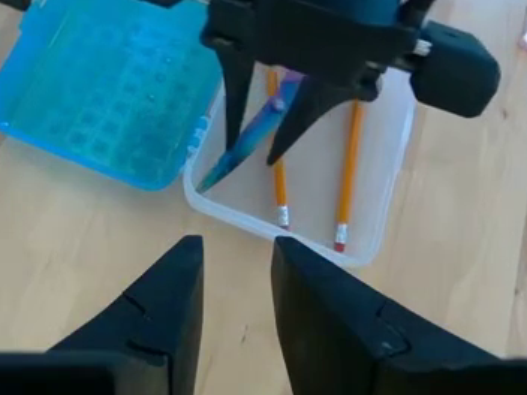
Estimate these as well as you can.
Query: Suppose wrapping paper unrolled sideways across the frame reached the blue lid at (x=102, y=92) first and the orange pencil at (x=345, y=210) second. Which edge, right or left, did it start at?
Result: Left.
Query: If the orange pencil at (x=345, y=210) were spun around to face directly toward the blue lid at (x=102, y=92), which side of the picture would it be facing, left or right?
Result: Left.
